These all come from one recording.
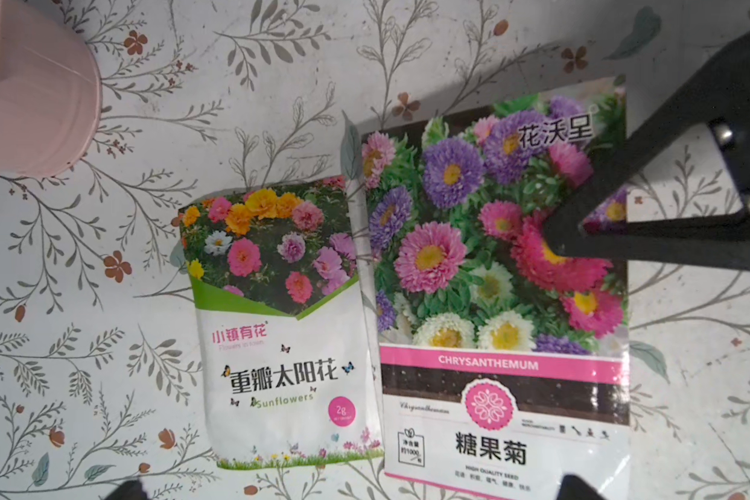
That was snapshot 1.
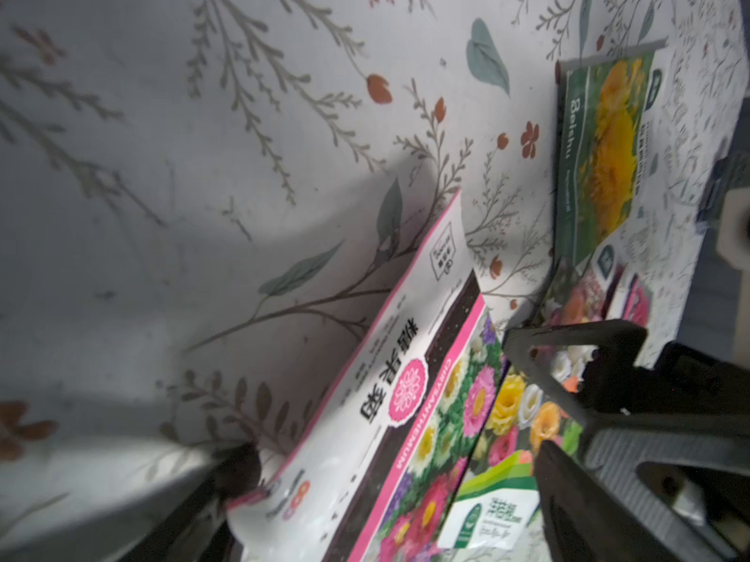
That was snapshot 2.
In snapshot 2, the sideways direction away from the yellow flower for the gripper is left.
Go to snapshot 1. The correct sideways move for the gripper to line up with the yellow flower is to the left.
